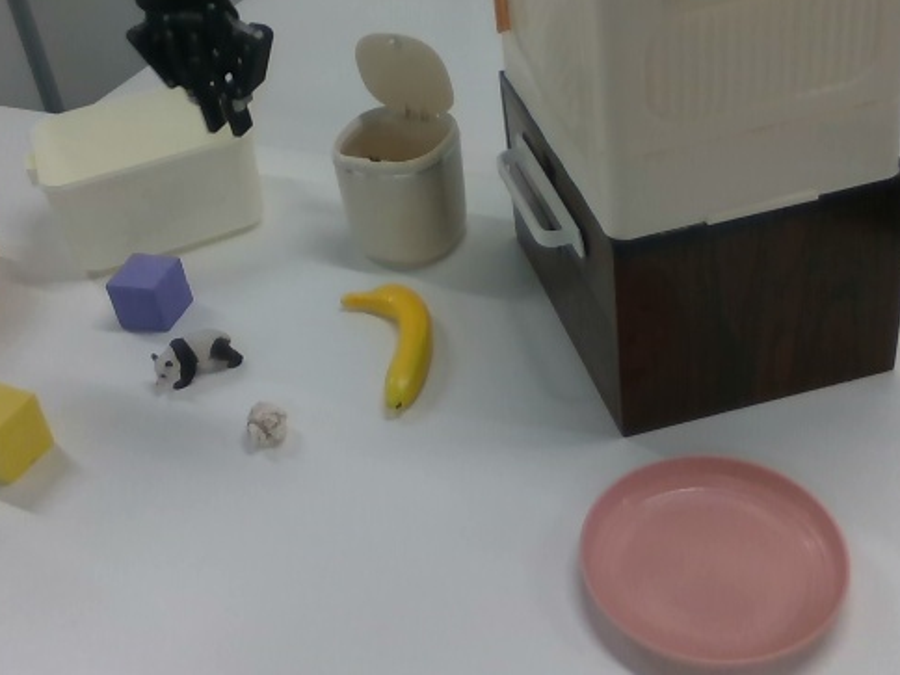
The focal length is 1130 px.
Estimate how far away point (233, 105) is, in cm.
93.4
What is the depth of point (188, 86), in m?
0.937
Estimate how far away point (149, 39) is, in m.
0.929
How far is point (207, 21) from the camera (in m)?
0.881
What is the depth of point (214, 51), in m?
0.898
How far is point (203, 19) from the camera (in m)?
0.882
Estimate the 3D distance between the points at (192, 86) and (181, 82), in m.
0.017
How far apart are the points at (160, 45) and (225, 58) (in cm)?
6.3
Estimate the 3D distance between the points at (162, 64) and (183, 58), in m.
0.032
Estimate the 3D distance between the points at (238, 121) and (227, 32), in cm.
8.9
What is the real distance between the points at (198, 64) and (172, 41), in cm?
3.7
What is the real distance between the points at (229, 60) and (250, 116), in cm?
5.4
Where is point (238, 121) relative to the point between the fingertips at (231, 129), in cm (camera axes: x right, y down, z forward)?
1.0, -0.4, -2.1
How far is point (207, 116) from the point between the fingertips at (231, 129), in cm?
2.4
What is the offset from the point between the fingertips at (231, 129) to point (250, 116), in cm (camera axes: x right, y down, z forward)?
1.9, -0.9, -1.7
